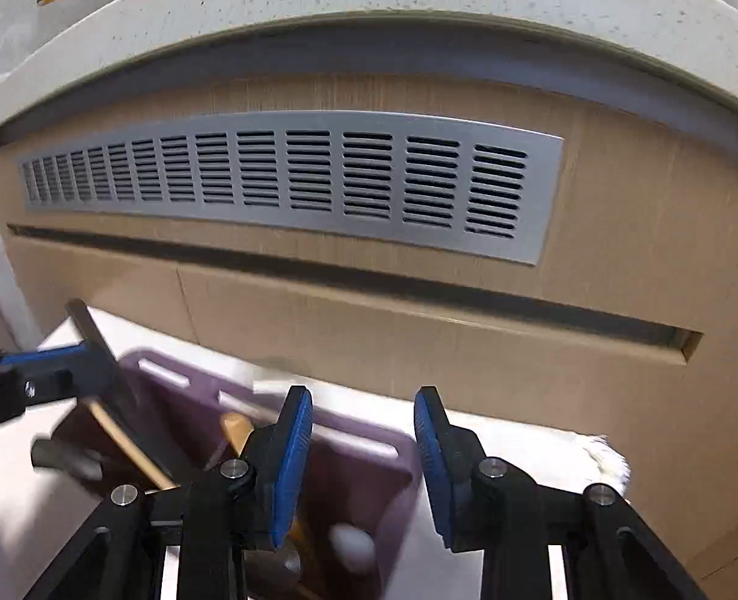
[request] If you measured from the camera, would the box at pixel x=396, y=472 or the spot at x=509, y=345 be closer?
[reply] The box at pixel x=396, y=472
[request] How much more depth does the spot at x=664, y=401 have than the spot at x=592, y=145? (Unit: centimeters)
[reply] 6.8 cm
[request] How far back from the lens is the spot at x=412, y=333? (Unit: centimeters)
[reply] 26.9 cm
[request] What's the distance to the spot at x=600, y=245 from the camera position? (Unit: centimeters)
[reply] 19.2 cm
